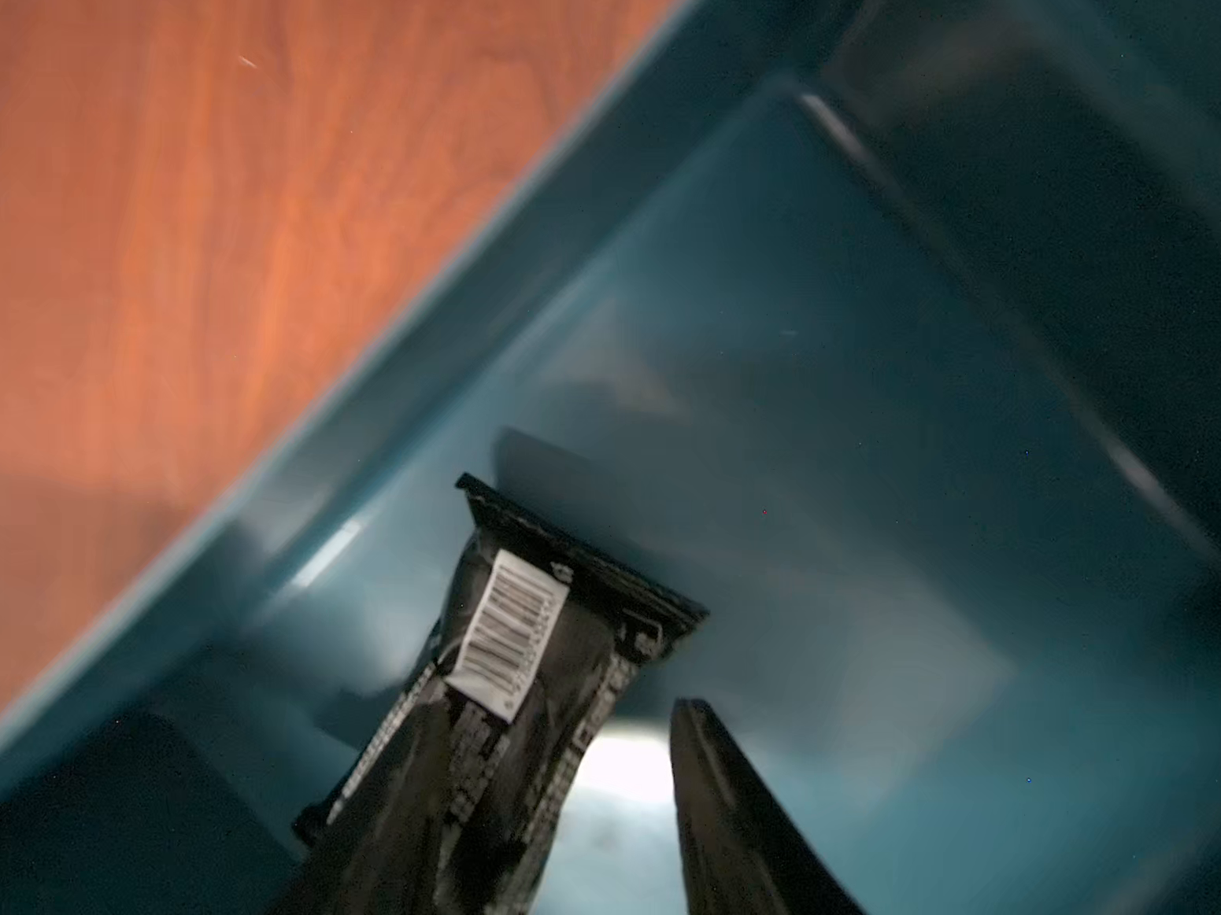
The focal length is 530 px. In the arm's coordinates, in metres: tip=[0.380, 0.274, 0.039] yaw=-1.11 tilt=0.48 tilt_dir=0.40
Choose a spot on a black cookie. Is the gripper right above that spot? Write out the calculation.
Black cookie: at (515, 665)
Going straight down, the gripper lands at: (574, 740)
Offset right in the picture: about -0.011 m
Offset up in the picture: about 0.013 m
Picture right, in the arm's axes = (cos(yaw), sin(yaw)) = (cos(-1.11), sin(-1.11)) = (0.445, -0.896)
Picture up, in the arm's axes = (-sin(yaw), cos(yaw)) = (0.896, 0.445)
Move = offset right * picture right + offset up * picture up = -0.011 * (0.445, -0.896) + 0.013 * (0.896, 0.445) = (0.007, 0.016) m
New position = tip + move = (0.380, 0.274) + (0.007, 0.016) = (0.387, 0.290) m
Distance to move = sqrt(0.007^2 + 0.016^2) = 0.017 m
Lined up (within 0.02 m)? 0.017 < 0.02, so yes
